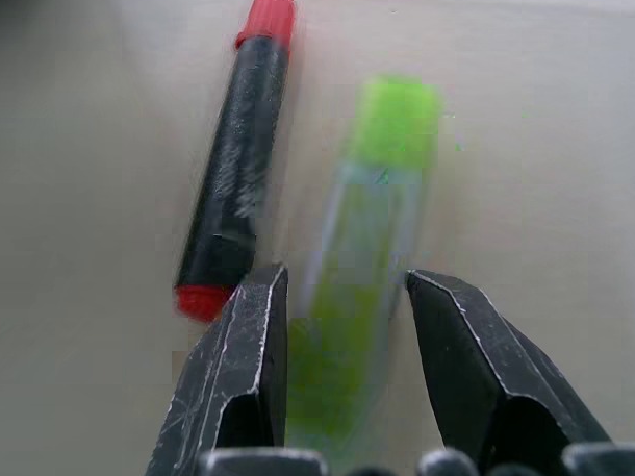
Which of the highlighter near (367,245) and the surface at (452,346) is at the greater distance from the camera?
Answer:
the highlighter near (367,245)
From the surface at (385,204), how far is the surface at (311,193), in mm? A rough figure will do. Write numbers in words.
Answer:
twenty-one millimetres
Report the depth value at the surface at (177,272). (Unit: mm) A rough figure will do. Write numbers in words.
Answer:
one hundred ten millimetres
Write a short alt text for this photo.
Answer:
A gripper's dark jaws sit on either side of a blurry green pen, with a black and red marker lying nearby on a pale surface.
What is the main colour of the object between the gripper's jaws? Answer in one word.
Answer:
Green
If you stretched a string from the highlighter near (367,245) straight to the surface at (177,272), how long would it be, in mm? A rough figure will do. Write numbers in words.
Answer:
fifty-two millimetres
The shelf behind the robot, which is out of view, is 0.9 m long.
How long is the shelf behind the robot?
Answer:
The shelf behind the robot is 0.9 m long.
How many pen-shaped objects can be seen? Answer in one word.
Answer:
Two
